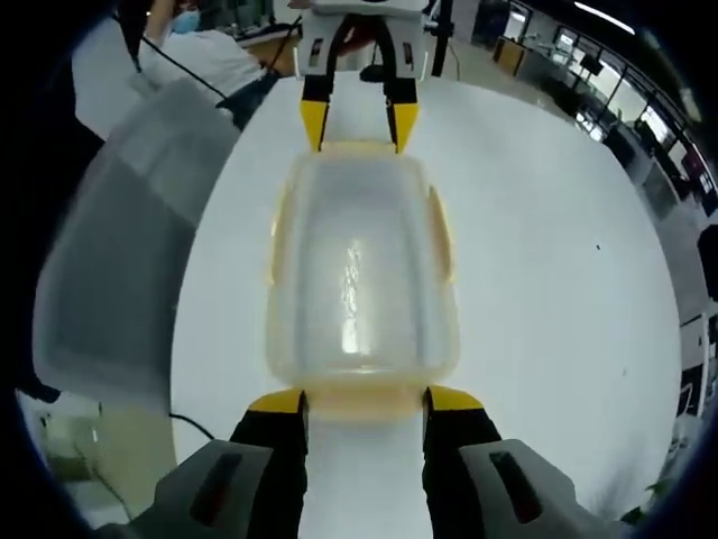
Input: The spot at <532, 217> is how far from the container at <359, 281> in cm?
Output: 25.2 cm
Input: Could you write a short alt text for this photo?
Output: A fisheye view of grippers at opposite ends of a translucent plastic container above a white table in an office-like room.
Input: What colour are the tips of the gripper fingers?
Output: The tips of the gripper fingers are yellow.
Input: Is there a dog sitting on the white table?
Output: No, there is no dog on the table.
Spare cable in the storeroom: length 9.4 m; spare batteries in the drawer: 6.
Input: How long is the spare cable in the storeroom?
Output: The spare cable in the storeroom is 9.4 m long.
